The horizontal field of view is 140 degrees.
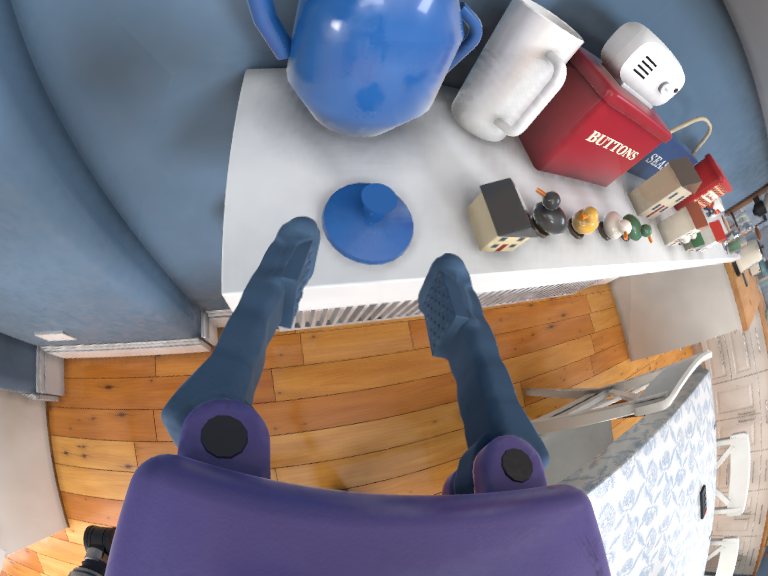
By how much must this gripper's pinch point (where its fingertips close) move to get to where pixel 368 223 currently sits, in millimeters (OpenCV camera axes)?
(-5, -34, 73)

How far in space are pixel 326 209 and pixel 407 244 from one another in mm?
62

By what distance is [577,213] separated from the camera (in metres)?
0.27

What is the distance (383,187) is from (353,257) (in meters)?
0.05

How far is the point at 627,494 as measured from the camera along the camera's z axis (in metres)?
0.48

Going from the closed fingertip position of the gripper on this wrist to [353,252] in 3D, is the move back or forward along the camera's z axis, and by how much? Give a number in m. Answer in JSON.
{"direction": "forward", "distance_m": 0.070}

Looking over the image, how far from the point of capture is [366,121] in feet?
0.68

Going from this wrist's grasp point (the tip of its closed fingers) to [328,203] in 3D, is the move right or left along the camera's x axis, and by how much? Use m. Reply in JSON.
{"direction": "left", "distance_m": 0.034}

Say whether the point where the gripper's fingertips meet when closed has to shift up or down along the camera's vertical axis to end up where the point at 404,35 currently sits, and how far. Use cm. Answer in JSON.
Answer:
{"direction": "up", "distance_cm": 13.9}

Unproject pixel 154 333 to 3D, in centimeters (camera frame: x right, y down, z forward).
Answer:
(-69.7, 13.8, 77.1)

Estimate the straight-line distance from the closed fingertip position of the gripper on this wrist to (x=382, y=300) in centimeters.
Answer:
11.7

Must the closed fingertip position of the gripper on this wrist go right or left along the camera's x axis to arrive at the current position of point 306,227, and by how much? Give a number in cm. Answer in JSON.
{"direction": "left", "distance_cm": 2.4}

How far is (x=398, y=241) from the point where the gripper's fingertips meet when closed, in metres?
0.09

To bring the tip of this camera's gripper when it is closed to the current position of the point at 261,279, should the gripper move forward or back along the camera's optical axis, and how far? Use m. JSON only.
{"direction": "back", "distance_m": 0.044}

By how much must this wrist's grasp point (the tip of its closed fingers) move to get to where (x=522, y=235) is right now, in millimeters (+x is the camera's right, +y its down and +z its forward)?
(108, -29, 81)

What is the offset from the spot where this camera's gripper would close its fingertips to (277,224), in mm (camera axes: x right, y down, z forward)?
(-67, -33, 66)

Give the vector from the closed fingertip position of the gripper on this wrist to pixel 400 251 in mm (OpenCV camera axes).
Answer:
(16, -16, 80)

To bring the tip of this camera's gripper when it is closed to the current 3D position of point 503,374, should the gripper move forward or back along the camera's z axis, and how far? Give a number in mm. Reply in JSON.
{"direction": "back", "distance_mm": 46}

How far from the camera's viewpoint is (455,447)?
46.33 inches

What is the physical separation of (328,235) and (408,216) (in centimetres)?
6.2
